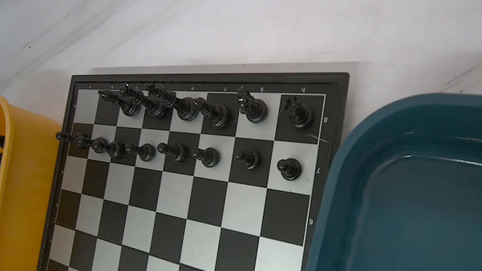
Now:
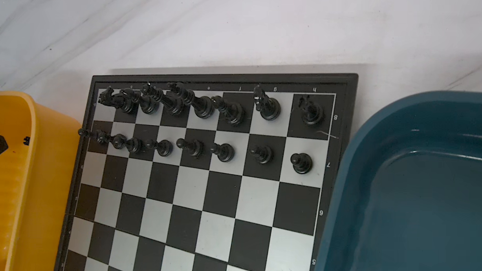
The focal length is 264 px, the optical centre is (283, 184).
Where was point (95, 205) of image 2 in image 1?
[76, 213]
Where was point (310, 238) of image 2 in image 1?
[300, 248]
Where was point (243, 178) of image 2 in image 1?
[229, 184]
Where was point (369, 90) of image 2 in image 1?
[361, 89]
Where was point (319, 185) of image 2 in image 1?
[308, 192]
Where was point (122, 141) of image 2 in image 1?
[102, 146]
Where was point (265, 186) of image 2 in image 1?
[252, 193]
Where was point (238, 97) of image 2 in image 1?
[223, 98]
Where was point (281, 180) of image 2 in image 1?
[268, 187]
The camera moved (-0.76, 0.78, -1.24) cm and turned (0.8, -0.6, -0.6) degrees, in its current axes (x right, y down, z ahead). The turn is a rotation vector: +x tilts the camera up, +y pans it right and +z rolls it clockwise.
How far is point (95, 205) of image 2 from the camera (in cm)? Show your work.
Same point in image 1: (76, 213)
Lens distortion: small
Corrected for the turn = (76, 213) rotated by (-0.8, 0.6, 0.6) degrees = (80, 214)
Disparity in x = 80 - 95 = -15 px
Pixels from centre = 80 - 283 = -203 px
Depth = (focal length * move right - pixels from centre * move ahead) / disparity = (264 * (-0.76) - (-203) * (-1.24)) / (-15) = (-200.64 - 251.72) / (-15) = -452.36 / (-15) = 30.2 cm
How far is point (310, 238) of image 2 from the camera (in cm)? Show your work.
Same point in image 1: (300, 248)
Lens distortion: small
Corrected for the turn = (300, 248) rotated by (-0.8, 0.6, 0.6) degrees = (302, 252)
Disparity in y = 252 - 238 = 14 px
Pixels from centre = 252 - 184 = 68 px
Depth = (focal length * move down - pixels from centre * move ahead) / disparity = (264 * 0.78 - 68 * (-1.24)) / 14 = (205.92 - (-84.32)) / 14 = 290.24 / 14 = 20.7 cm
